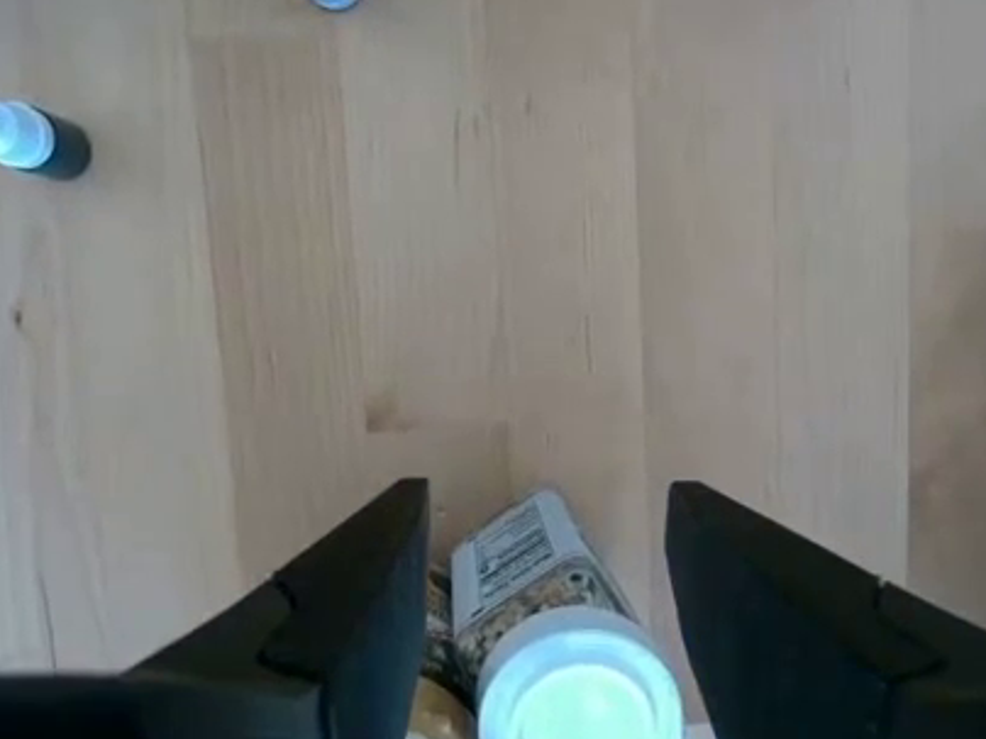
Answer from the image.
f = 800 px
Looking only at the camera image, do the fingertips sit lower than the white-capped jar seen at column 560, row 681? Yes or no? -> No.
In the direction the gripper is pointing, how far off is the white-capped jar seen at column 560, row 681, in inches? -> 1.6 in in the pointing direction.
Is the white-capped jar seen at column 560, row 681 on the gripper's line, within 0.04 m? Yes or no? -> no
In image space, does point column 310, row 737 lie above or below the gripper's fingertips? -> In the photo, point column 310, row 737 is below the gripper's fingertips.
